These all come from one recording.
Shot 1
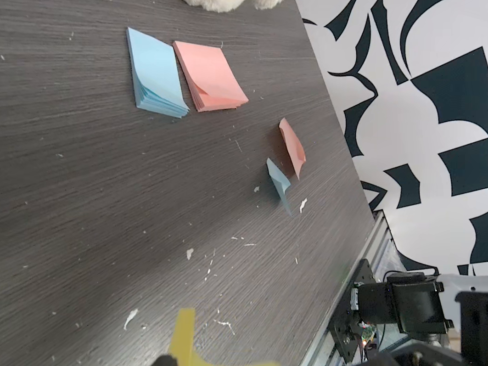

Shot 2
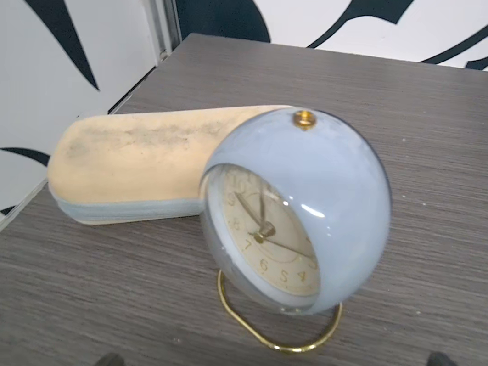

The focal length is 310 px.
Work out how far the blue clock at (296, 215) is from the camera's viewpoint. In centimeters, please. 10.5
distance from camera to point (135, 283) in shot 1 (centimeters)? 25.1
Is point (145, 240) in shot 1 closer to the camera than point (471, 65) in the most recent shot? Yes.
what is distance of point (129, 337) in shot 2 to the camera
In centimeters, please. 16.0
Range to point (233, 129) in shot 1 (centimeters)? 39.9
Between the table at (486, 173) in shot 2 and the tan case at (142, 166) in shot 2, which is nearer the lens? tan case
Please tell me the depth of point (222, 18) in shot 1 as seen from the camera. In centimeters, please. 44.7
